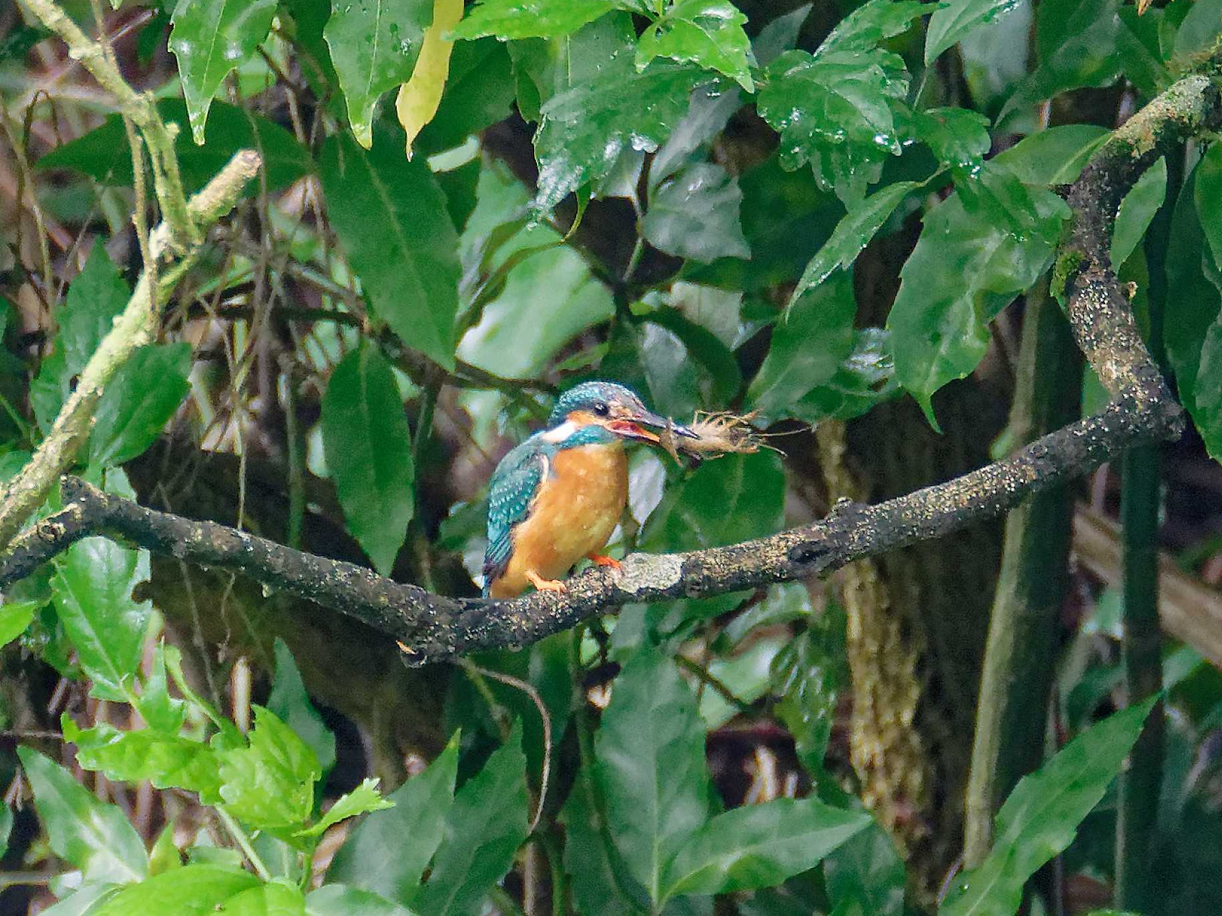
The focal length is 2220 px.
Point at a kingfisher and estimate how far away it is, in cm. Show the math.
Pixel: (563, 489)
Opposite edges: (493, 595), (630, 390)
Apparent span = √((630 − 493)² + (595 − 390)²) = 247 px
True span ≈ 13.6 cm
Depth = focal length × true span ÷ apparent span = 2220 × 13.6 ÷ 247 = 122.2 cm
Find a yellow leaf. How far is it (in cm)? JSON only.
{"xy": [433, 39], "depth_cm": 99.7}
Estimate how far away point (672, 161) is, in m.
1.211
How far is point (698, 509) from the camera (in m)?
1.173
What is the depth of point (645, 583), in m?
0.893
